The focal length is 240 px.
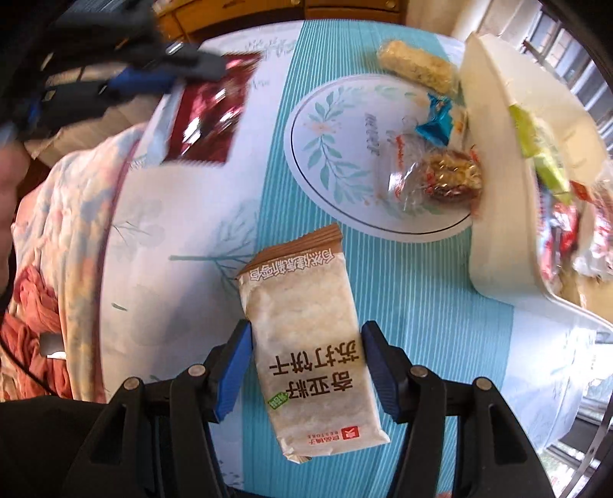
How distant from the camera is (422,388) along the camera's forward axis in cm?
6.4

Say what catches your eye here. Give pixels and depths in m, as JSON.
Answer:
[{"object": "long cracker pack", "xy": [306, 344], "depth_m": 0.108}]

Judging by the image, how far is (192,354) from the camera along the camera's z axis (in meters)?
0.17

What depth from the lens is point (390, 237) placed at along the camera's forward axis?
0.562 feet

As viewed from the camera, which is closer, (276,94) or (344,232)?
(344,232)

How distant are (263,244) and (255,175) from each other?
0.212 feet

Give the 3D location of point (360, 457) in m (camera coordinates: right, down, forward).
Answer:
(0.045, 0.164, 0.144)

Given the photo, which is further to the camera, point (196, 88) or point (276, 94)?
point (276, 94)

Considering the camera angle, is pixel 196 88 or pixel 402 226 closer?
pixel 196 88

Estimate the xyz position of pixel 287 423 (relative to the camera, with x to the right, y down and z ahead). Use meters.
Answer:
(-0.010, 0.080, 0.099)

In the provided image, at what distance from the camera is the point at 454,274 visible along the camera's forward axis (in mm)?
160

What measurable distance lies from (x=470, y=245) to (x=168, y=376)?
0.963 feet

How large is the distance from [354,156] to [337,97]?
8.3 cm

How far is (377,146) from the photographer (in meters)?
0.18

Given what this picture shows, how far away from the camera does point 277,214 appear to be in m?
0.18

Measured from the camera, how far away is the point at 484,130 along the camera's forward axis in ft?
0.45

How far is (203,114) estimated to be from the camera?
0.09 meters

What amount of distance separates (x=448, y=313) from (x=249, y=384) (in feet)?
0.55
